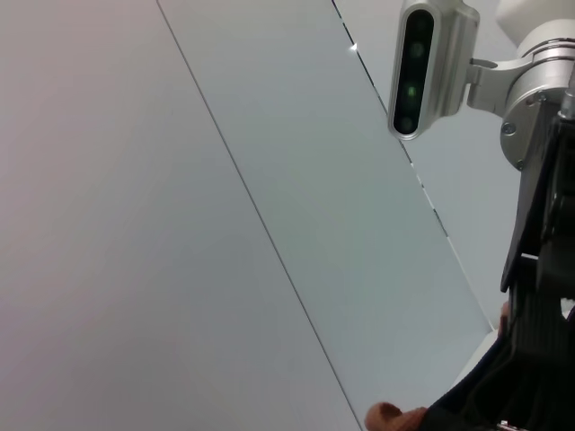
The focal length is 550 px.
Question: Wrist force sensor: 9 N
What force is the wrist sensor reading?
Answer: 9 N

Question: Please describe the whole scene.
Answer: The view is tilted, and most of it is filled by smooth, pale grey panels with thin dark seams running diagonally. On the right is a white and silver robot arm with a camera-like module attached, along with some black parts. Something brownish and some dark material show at the bottom edge.

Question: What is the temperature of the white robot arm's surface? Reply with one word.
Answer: Unknown

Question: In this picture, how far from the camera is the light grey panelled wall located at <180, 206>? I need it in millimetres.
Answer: ~580 millimetres

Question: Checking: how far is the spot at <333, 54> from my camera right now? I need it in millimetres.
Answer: ~871 millimetres

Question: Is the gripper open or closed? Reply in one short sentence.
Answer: I can't tell for certain, because the black parts at the right edge don't clearly show a gap between fingers.

